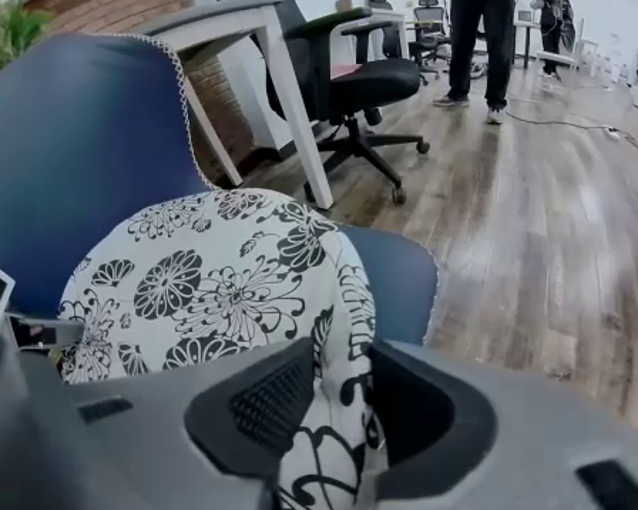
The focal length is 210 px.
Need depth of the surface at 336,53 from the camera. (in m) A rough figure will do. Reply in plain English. From the viewpoint of this photo, the surface at 336,53 is 1.33 m away.
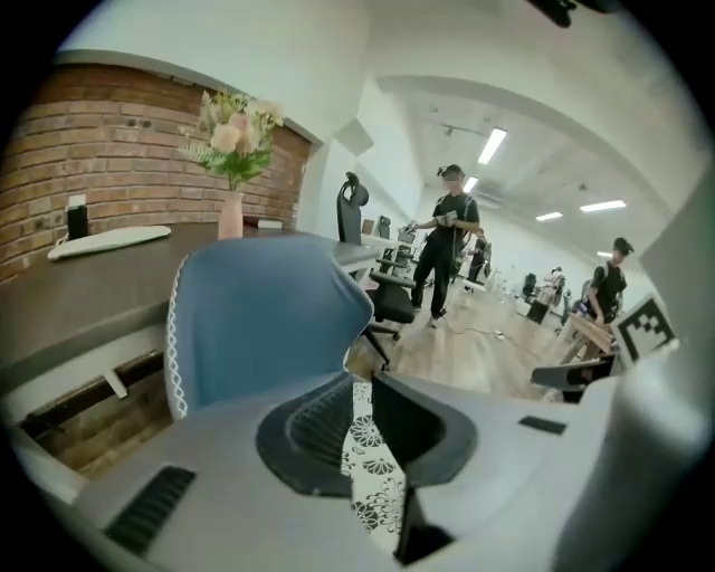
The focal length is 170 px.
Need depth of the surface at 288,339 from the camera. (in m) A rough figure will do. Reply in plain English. From the viewpoint of this photo, the surface at 288,339 is 0.33 m away.
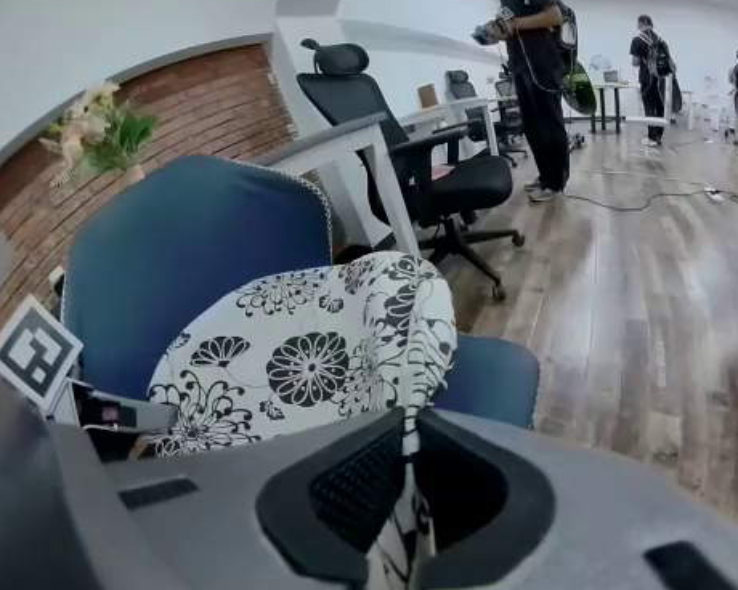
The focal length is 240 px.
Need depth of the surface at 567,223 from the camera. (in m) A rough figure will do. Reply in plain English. From the viewpoint of this photo, the surface at 567,223 is 1.08 m away.
